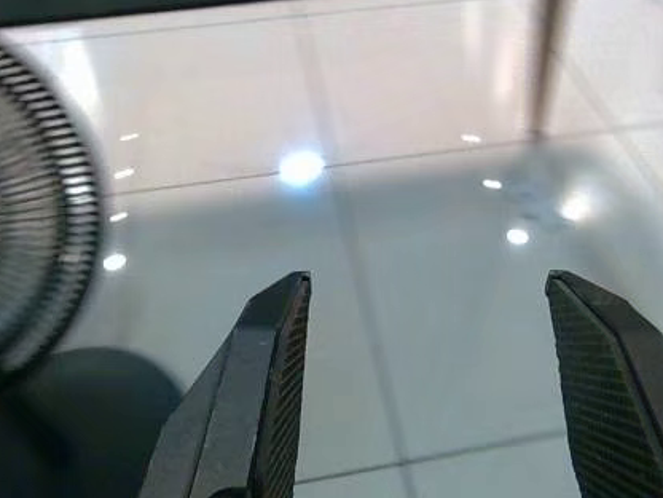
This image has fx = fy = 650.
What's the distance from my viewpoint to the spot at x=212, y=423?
0.075 m
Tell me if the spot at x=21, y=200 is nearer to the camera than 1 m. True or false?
true
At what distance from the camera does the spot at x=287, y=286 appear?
0.097 m
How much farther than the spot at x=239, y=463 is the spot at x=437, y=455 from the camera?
0.716 m
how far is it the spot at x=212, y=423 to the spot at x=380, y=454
0.758 m
